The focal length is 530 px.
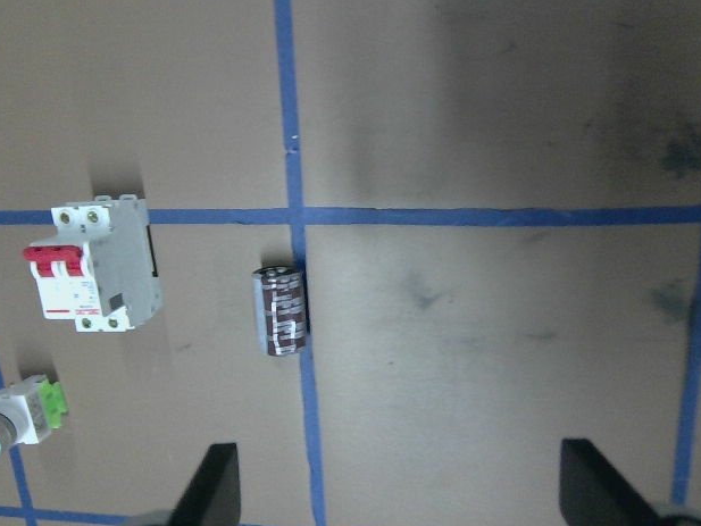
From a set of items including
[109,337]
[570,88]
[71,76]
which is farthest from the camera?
[109,337]

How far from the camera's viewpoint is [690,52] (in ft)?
0.904

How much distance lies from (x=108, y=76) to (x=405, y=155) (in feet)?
0.613

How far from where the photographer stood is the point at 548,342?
326mm

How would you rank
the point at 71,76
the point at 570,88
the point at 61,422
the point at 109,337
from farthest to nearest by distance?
the point at 61,422, the point at 109,337, the point at 71,76, the point at 570,88

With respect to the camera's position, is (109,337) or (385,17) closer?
(385,17)

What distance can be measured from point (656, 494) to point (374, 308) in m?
0.222

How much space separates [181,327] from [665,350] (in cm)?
30.9

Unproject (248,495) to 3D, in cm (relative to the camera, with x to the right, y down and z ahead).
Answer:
(-7.5, 17.0, 38.5)

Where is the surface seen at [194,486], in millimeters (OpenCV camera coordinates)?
(-36, 52, 122)

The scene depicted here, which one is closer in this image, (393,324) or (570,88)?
(570,88)

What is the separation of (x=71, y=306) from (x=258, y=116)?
0.495 ft

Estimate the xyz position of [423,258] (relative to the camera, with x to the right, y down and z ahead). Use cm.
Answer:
(4.5, -0.3, 32.3)

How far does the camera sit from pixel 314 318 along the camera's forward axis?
1.125 ft

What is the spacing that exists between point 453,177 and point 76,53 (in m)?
0.241

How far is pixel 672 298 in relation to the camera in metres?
0.309

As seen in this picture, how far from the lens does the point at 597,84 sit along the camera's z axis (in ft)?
0.937

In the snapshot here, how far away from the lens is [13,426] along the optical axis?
35.3cm

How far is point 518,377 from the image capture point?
0.334 m

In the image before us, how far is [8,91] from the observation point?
332 millimetres

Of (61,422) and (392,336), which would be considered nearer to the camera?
(392,336)

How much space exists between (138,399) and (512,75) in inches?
12.86

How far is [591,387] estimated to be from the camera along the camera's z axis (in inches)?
12.96
